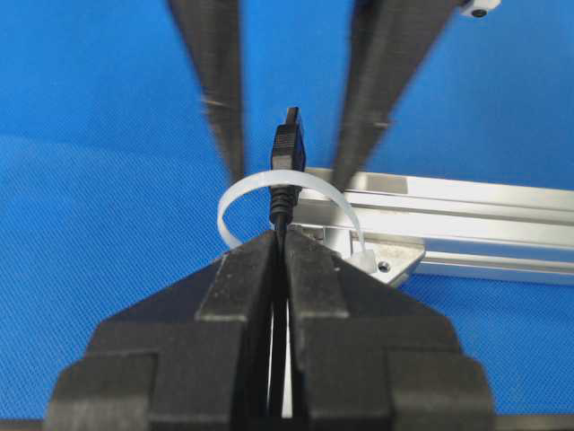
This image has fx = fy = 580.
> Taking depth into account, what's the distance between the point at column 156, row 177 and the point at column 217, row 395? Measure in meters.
0.199
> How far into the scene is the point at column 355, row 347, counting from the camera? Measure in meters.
0.078
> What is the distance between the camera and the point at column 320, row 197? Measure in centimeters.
22.2
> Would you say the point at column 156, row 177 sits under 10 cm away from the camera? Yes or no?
No
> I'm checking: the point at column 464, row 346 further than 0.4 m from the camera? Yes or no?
No
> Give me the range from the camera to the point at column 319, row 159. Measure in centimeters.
27.3
